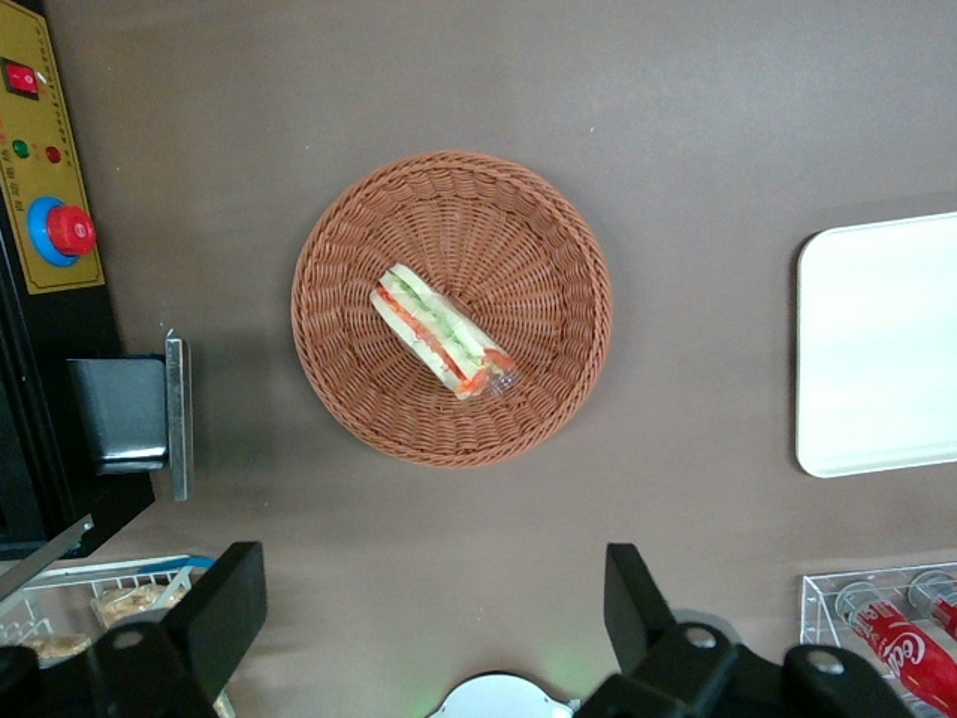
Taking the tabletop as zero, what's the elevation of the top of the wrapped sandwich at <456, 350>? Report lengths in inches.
4.9
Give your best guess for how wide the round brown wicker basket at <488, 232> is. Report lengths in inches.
11.4
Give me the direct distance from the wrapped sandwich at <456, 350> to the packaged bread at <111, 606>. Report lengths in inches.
19.7
